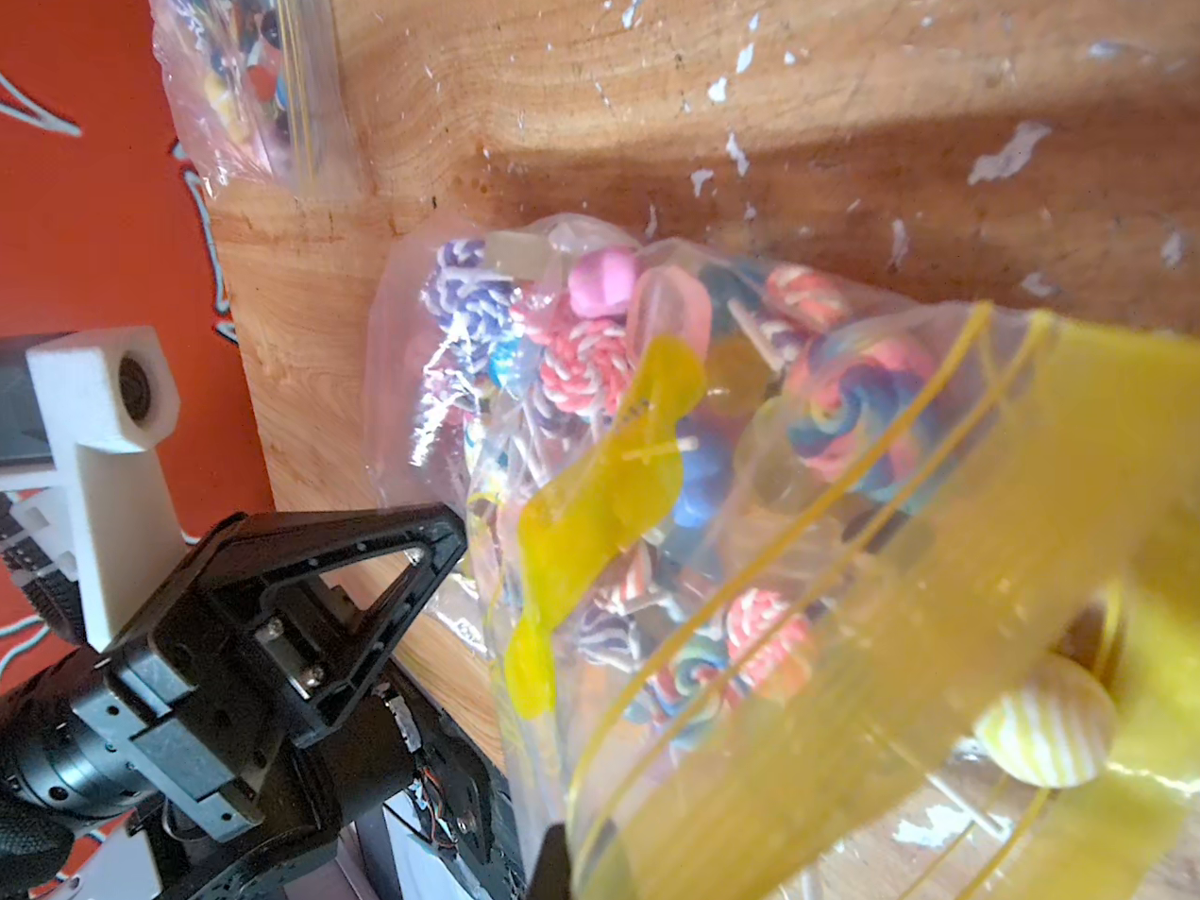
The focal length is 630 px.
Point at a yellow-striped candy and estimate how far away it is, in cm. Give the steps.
Location: (1046, 730)
Edge pixels: (1010, 774), (1100, 685)
Apparent size = √((1100 - 1010)² + (774 - 685)²) = 127 px
Real size ≈ 2.0 cm
Depth = focal length × real size / apparent size = 630 × 2.0 / 127 = 9.9 cm
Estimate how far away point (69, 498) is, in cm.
18.3
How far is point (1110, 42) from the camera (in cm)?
9.1
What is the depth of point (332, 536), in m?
0.216
